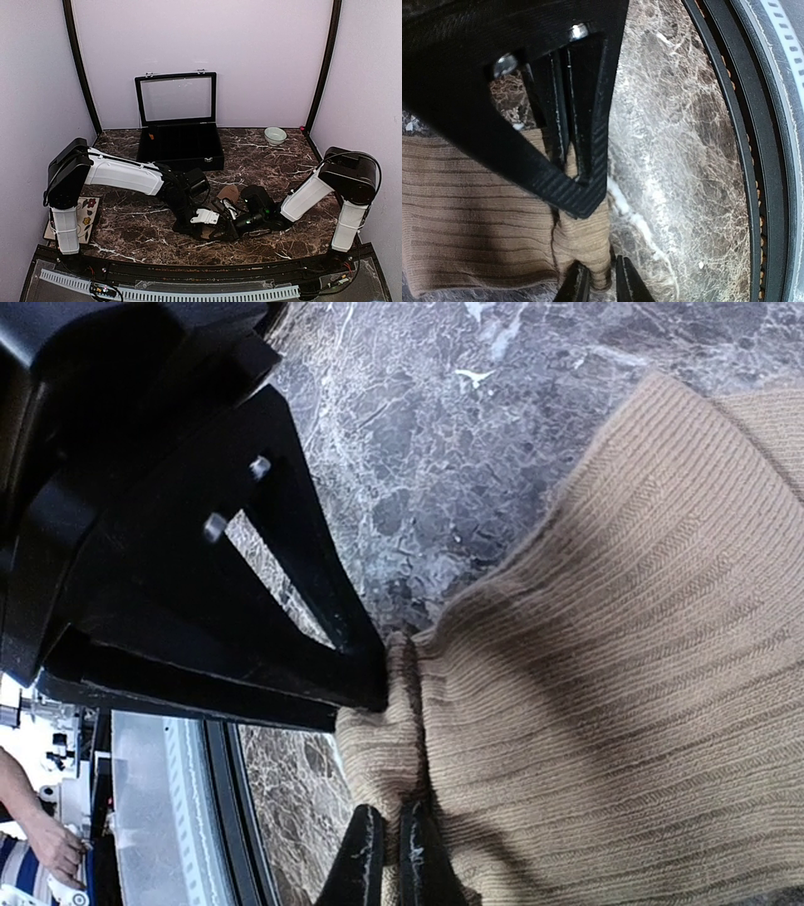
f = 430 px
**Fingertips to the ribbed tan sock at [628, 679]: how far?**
around 6.3 cm

